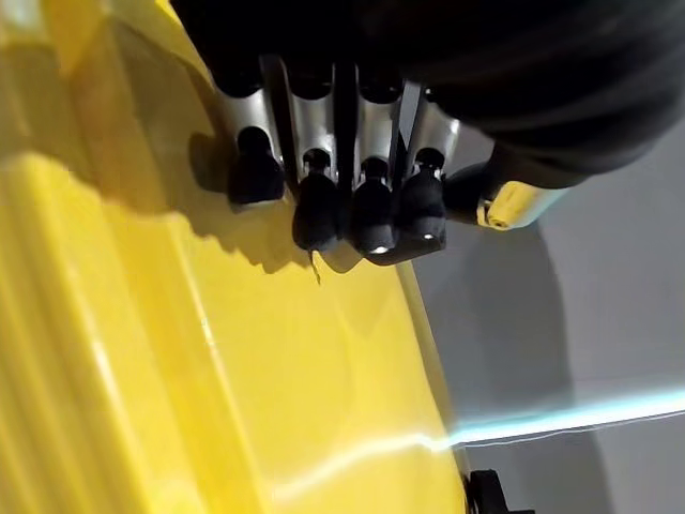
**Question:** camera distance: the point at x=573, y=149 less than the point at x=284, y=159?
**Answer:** yes

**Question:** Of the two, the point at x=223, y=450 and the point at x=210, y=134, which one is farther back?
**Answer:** the point at x=210, y=134

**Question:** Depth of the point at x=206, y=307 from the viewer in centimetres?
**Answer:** approx. 8.9 cm

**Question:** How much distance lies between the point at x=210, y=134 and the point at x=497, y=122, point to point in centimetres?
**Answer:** approx. 8.6 cm

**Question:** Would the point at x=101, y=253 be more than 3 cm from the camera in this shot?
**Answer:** yes

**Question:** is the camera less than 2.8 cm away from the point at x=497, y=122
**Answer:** no

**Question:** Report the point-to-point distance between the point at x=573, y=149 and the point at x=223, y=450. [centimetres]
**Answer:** approx. 10.3 cm

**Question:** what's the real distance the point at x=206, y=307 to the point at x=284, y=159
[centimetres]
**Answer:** approx. 5.5 cm

